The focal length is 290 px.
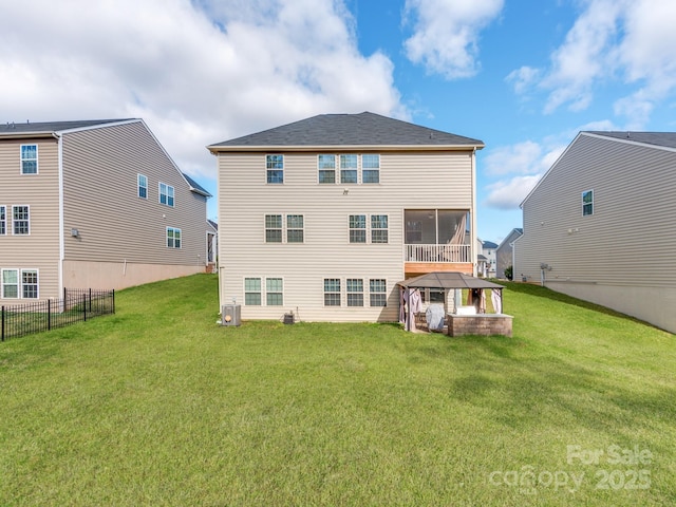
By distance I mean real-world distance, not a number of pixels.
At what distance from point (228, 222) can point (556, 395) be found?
12071mm

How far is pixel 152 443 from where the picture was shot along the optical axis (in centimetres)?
411

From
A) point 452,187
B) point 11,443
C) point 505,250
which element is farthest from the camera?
point 505,250

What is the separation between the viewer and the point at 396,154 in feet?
41.1

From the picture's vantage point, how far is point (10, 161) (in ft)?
45.9

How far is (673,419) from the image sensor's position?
503 cm

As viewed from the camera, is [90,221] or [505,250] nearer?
[90,221]

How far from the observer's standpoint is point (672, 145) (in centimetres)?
1220

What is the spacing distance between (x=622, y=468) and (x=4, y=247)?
72.8 feet

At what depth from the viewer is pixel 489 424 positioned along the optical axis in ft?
15.4

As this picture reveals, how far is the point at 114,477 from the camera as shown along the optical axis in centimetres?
346

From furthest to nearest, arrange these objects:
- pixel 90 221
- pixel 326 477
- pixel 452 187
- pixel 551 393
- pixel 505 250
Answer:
pixel 505 250, pixel 90 221, pixel 452 187, pixel 551 393, pixel 326 477

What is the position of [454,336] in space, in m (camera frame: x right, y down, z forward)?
(4.07, 2.89, 10.19)

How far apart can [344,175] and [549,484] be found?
11.3 meters

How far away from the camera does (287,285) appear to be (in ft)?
41.2

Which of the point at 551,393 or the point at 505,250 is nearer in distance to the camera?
the point at 551,393

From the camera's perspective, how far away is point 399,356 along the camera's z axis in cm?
815

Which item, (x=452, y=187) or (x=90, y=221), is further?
(x=90, y=221)

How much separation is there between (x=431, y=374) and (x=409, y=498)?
386 cm

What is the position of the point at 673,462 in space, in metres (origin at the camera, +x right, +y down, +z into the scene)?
(4.46, 2.78, 3.89)

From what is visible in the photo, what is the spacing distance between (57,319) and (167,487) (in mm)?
12864

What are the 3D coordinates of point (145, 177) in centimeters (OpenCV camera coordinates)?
(-1241, -486, 1880)

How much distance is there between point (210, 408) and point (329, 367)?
2.91m
